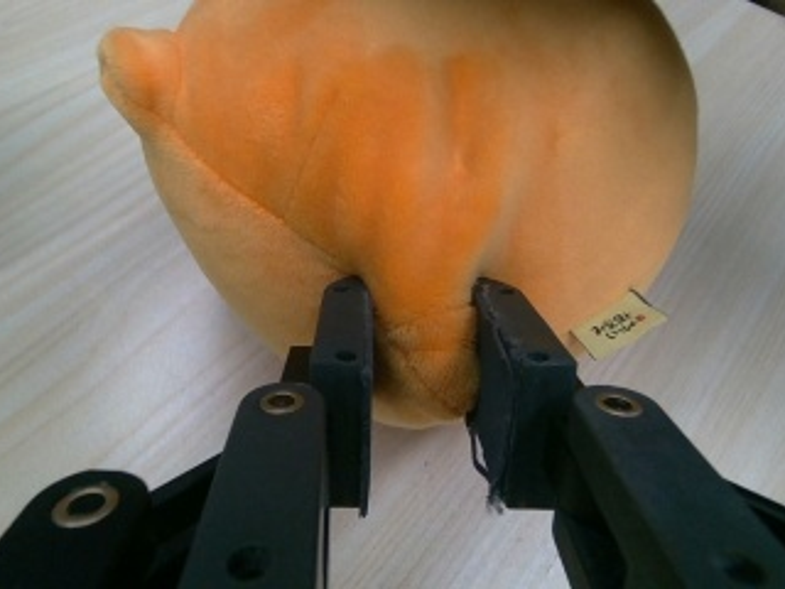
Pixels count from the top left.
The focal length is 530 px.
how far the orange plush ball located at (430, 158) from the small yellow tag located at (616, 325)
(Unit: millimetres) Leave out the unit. 55
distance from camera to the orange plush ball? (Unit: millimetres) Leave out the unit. 105
